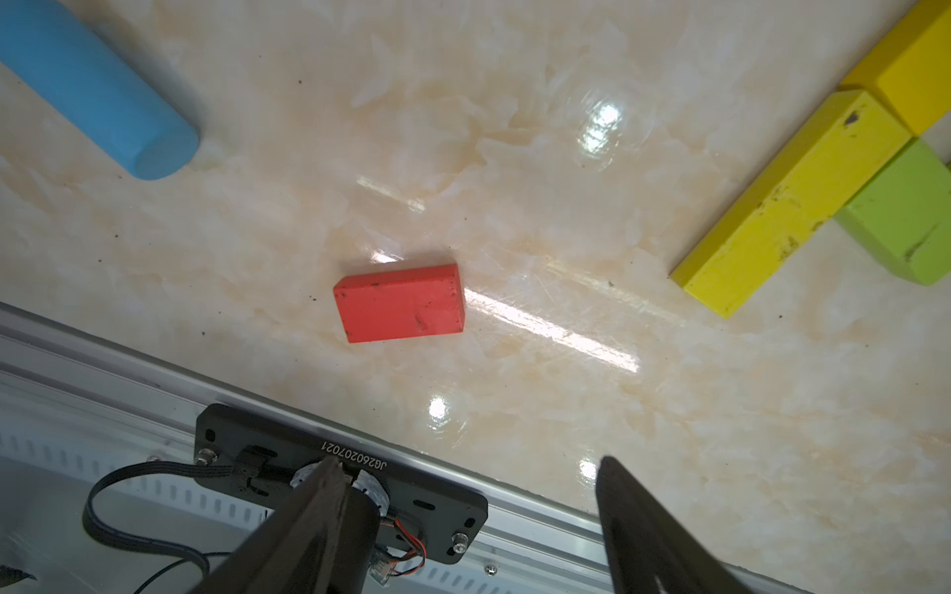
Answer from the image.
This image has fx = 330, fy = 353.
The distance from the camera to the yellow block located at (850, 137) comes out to 12.2 cm.
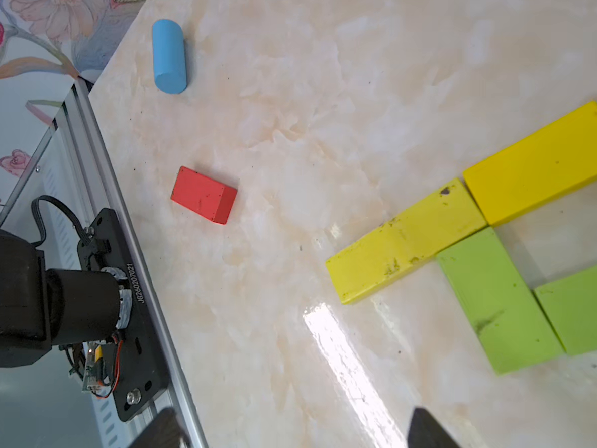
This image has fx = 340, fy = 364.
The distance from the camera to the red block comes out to 27.9 cm.
